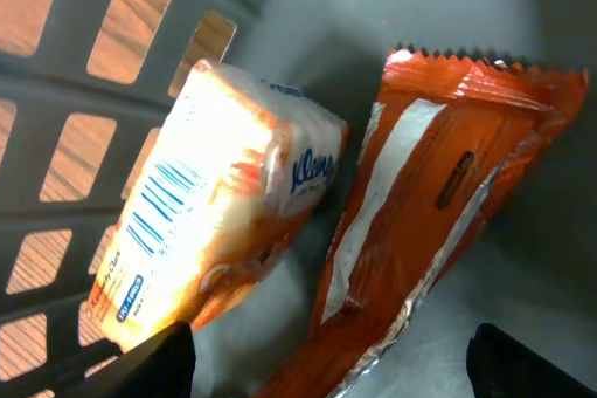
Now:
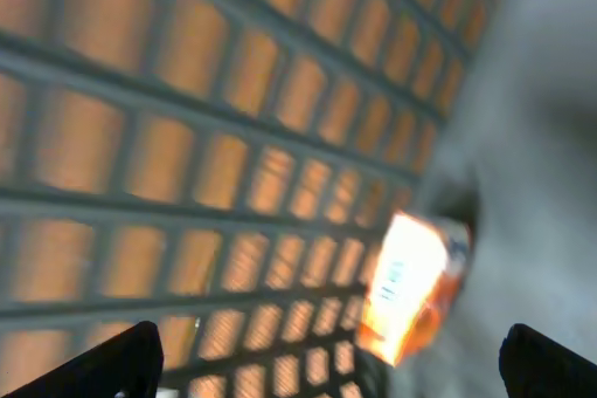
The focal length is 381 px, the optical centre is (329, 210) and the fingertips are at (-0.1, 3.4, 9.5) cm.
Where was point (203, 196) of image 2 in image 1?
out of view
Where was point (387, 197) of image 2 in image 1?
[168, 24]
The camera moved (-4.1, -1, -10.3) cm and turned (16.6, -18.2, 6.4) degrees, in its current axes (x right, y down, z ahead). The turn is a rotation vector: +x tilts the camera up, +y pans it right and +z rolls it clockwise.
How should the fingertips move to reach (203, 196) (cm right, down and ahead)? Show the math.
Same point in image 1: out of view, so can't triangulate
Depth ≈ 13.5 cm
Right of the camera = (x - centre x) * depth / focal length = (203 - 329) * 13.5 / 381 = -4.5 cm
Down from the camera = (y - centre y) * depth / focal length = (196 - 210) * 13.5 / 381 = -0.5 cm
From the fingertips = (right, down, depth) - fingertips = (-4.5, -0.5, 13.5) - (-0.1, 3.4, 9.5) = (-4.4, -3.9, 4.0) cm
Would the fingertips close on that exact spot? no
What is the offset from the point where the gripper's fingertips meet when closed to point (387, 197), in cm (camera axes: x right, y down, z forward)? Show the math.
Same point in image 1: (168, 24)
Lens distortion: small
With the camera's turn undone = (168, 24) rotated by (-16.6, 18.2, -6.4) degrees = (295, 166)
Parallax in x = 295 - 387 = -92 px
Pixels from centre = 295 - 329 = -34 px
Depth = (focal length * move right - pixels from centre * move ahead) / parallax = (381 * (-4.1) - (-34) * (-10.3)) / (-92) = (-1562.1 - 350.2) / (-92) = -1912.3 / (-92) = 20.8 cm
Right of the camera = (x - centre x) * depth / focal length = (387 - 329) * 20.8 / 381 = 3.2 cm
Down from the camera = (y - centre y) * depth / focal length = (197 - 210) * 20.8 / 381 = -0.7 cm
From the fingertips = (right, down, depth) - fingertips = (3.2, -0.7, 20.8) - (-0.1, 3.4, 9.5) = (3.3, -4.1, 11.3) cm
Would the fingertips close on that exact spot? no
